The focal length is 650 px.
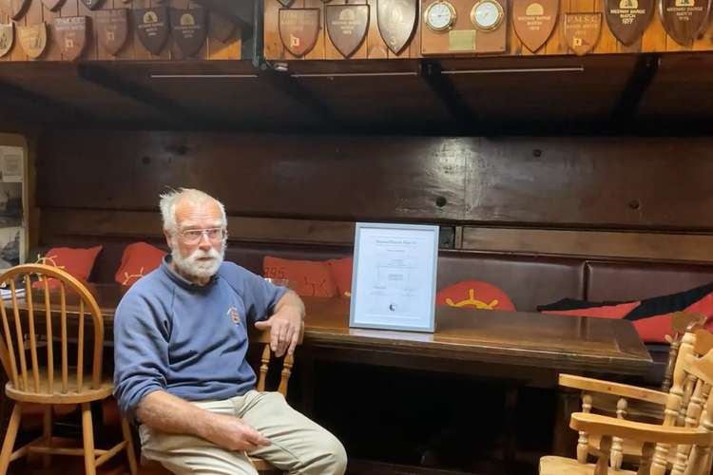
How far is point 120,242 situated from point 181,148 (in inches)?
29.8

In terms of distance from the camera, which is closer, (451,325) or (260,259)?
(451,325)

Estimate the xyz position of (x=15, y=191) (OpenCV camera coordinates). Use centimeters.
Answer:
(-240, -33, 457)

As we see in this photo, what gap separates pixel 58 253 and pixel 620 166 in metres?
3.55

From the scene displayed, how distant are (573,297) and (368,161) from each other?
4.92 feet

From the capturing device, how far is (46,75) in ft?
11.4

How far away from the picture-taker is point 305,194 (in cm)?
425

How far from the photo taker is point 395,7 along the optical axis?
2.74m

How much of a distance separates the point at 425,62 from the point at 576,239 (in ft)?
5.55

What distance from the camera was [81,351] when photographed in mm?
2236

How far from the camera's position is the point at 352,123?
413 cm

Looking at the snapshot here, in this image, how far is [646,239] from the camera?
3.81 metres

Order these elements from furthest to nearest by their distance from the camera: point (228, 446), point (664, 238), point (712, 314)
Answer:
point (664, 238) → point (712, 314) → point (228, 446)

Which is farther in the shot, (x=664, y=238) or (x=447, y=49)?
(x=664, y=238)

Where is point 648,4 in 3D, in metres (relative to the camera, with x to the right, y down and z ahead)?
(1.12, -0.90, 2.49)

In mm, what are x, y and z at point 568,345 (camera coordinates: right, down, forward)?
(659, 336, 2018)

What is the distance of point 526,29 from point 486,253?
160 centimetres

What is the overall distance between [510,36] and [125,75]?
78.0 inches

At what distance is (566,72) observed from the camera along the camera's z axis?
2.84m

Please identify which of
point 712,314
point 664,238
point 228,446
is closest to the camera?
point 228,446

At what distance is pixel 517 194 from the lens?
3.95 metres

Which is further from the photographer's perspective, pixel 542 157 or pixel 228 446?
pixel 542 157

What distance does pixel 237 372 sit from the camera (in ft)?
6.86
